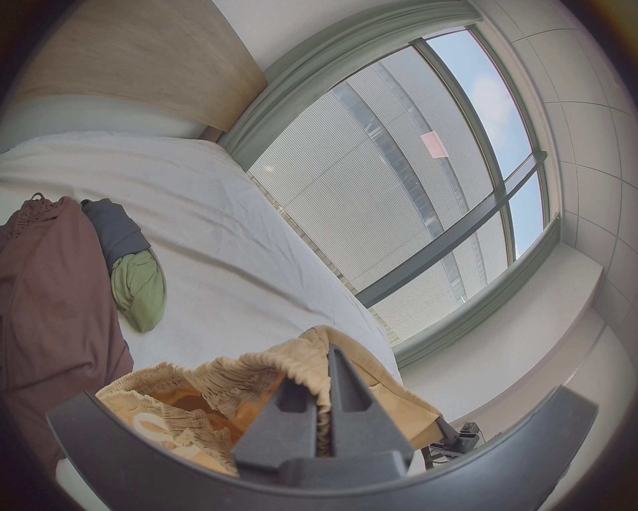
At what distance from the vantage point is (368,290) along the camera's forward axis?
144.4cm

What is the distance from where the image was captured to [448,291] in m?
1.375

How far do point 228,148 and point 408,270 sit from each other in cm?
154.0

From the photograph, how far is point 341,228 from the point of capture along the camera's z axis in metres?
1.245

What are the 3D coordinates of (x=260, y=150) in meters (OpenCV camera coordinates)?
(-0.358, -0.640, 0.913)

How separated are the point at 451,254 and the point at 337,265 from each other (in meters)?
0.983

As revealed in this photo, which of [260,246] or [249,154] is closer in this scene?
[260,246]

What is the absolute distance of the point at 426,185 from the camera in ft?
3.623

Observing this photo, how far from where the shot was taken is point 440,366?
1.378m

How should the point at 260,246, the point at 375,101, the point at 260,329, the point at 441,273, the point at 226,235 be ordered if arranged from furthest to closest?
the point at 441,273 > the point at 375,101 > the point at 260,246 > the point at 226,235 > the point at 260,329

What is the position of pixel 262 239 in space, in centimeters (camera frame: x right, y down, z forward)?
(-23.2, -6.7, 68.3)

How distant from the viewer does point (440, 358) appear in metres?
1.431

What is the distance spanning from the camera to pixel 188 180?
18.65 inches

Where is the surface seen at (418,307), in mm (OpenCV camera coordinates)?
(929, 486, 1435)

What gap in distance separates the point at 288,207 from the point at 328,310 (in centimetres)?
76.4

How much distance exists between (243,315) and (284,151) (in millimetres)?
1051

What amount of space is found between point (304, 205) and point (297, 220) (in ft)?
0.384

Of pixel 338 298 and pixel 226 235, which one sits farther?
pixel 338 298

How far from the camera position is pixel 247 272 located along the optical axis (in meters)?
0.486

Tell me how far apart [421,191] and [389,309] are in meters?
1.020

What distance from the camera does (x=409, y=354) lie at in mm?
1490

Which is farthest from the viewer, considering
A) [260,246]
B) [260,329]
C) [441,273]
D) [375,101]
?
[441,273]

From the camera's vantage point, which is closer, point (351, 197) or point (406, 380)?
point (351, 197)
